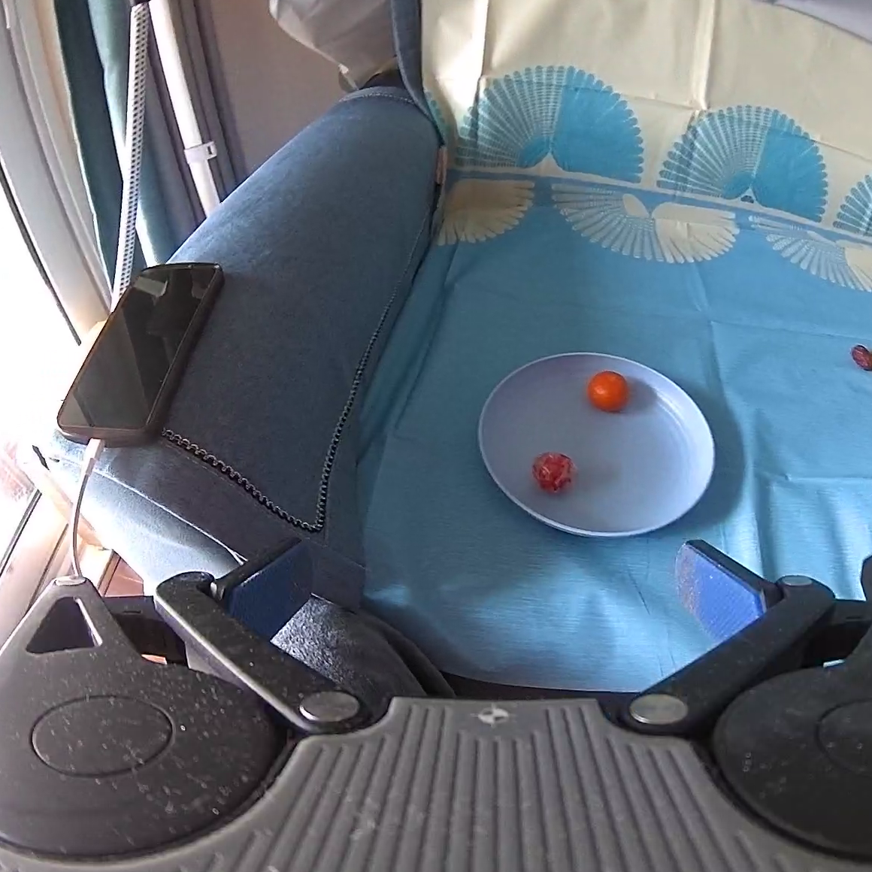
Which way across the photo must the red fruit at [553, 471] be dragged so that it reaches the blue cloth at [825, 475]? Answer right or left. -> right
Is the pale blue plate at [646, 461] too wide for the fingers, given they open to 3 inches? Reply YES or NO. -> YES
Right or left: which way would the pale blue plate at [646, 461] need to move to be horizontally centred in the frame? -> left
